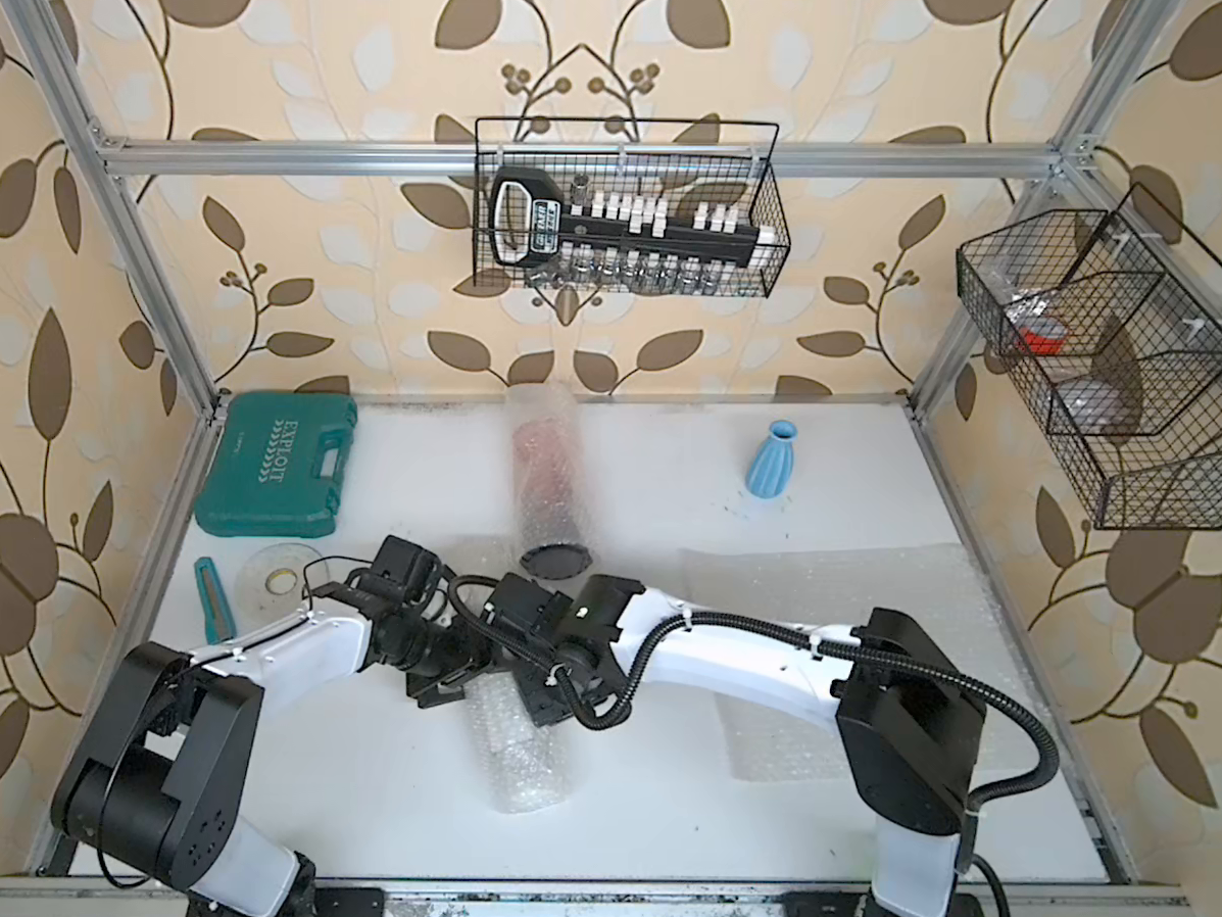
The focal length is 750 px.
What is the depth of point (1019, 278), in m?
0.875
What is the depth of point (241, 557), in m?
1.045
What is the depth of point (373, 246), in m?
1.043
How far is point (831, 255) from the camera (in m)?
1.054
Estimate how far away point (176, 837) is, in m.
0.440
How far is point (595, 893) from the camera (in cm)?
78.4
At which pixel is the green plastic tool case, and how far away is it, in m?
(277, 466), 1.080 m
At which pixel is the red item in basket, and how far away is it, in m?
(1026, 340), 0.827 m
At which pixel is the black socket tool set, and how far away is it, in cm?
(608, 238), 86.2 cm
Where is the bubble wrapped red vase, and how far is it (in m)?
(546, 430), 1.059 m
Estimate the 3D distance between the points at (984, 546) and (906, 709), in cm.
74.1
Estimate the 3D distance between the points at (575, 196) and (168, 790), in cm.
67.7
